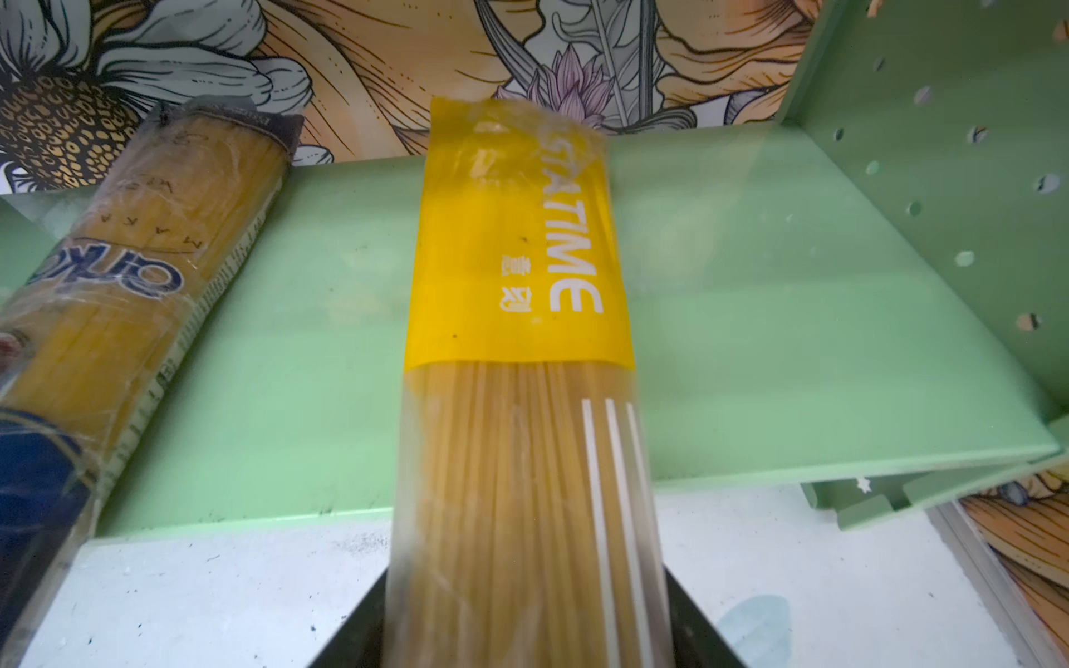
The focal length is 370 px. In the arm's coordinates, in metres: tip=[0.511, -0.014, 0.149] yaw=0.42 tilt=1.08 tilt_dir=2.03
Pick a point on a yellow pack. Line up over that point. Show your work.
Yellow pack: at (518, 286)
Where the gripper would land: (519, 568)
Error right in the image ≈ 0.001 m
Error up in the image ≈ 0.069 m
Image right, in the arm's axes = (cos(yaw), sin(yaw)) = (cos(0.42), sin(0.42)) = (0.913, 0.408)
Image up, in the arm's axes = (-sin(yaw), cos(yaw)) = (-0.408, 0.913)
Move = error right × image right + error up × image up = 0.001 × (0.913, 0.408) + 0.069 × (-0.408, 0.913) = (-0.027, 0.063) m
Goal = tip + move = (0.511, -0.014) + (-0.027, 0.063) = (0.484, 0.049) m
Distance to move = √((-0.027)² + 0.063²) = 0.069 m
Already lined up (within 0.02 m)? 0.069 ≥ 0.02, so no
